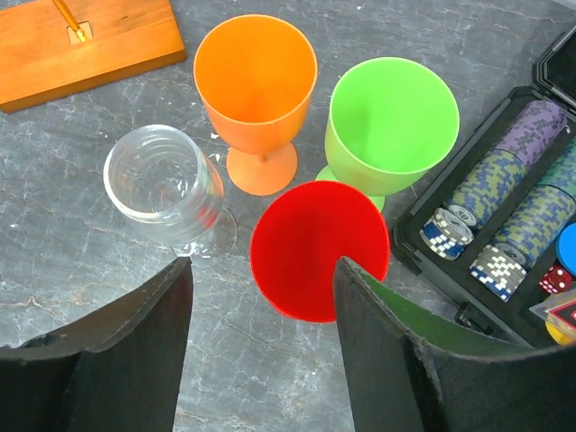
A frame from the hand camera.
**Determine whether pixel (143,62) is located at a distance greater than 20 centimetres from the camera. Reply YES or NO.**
YES.

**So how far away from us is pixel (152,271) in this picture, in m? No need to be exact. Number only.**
0.39

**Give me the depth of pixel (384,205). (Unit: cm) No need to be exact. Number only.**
42

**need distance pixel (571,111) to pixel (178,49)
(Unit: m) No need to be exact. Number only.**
0.40

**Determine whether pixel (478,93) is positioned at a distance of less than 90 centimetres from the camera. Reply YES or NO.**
YES.

